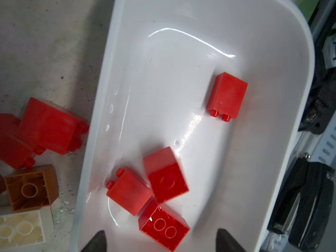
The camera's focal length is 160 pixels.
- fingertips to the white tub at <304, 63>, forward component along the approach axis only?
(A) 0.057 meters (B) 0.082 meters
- B
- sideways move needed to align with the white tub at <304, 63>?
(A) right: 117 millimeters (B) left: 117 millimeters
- A
